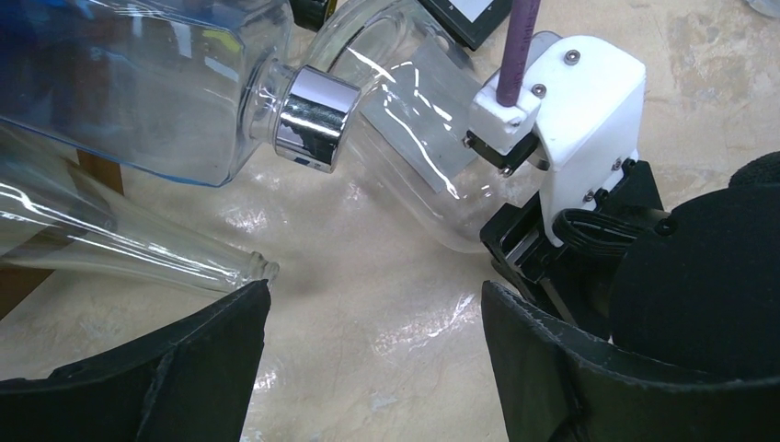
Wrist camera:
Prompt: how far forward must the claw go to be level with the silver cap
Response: In the pointing direction, the distance still to close between the jaws and the silver cap is 3.7 cm.

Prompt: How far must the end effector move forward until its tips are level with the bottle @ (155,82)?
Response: Along where the gripper points, the separation between its tips and the bottle @ (155,82) is 3.3 cm.

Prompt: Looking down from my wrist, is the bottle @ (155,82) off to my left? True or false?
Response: True

